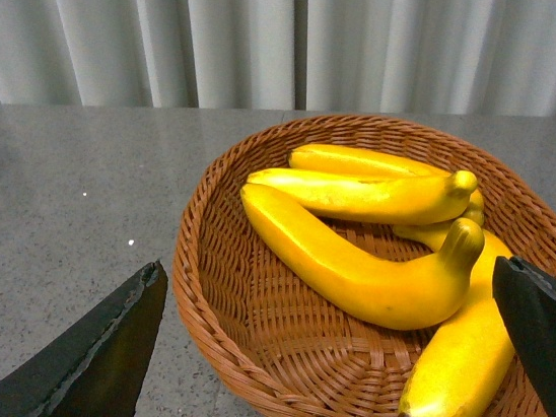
In the plane at right angles to the fingers, the tool must move to align with the curved banana at (461, 368) by 8.2 centimeters right and 11.7 centimeters down.
In the plane at right angles to the fingers, the tool must move to align with the banana basket at (282, 348) by 0.9 centimeters left and 15.1 centimeters down.
In the pointing direction, the distance still to close between the jaws and the curved banana at (461, 368) is 5.3 centimeters.
